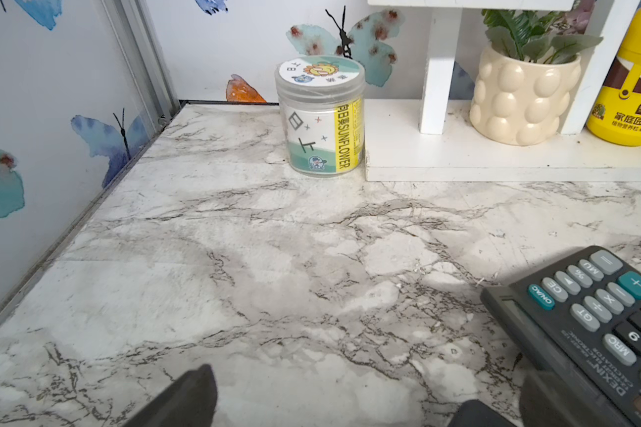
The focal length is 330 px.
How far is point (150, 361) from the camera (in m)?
0.200
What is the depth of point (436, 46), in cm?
31.2
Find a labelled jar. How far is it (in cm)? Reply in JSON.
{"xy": [321, 118], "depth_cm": 29.5}
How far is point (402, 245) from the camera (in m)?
0.270
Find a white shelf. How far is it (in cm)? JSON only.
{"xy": [580, 159], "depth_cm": 34.1}
